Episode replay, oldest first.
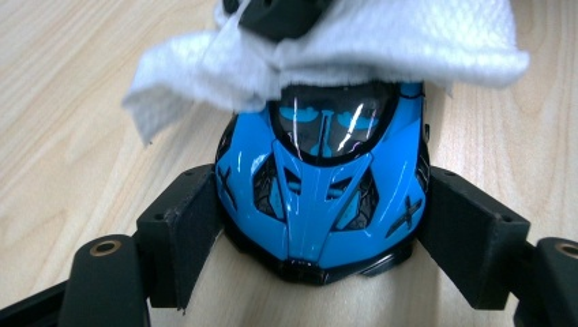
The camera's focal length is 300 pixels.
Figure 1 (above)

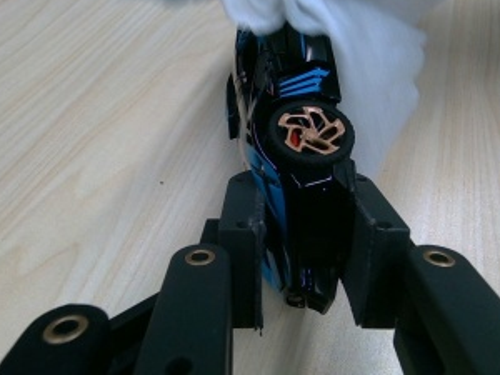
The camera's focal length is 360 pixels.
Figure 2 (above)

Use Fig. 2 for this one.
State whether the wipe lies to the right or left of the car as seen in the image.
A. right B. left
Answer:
A. right
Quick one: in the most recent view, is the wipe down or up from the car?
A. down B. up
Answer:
B. up
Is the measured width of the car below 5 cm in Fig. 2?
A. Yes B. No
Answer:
A. Yes
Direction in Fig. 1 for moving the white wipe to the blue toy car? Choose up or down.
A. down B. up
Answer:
A. down
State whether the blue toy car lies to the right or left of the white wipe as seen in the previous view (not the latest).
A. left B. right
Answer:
A. left
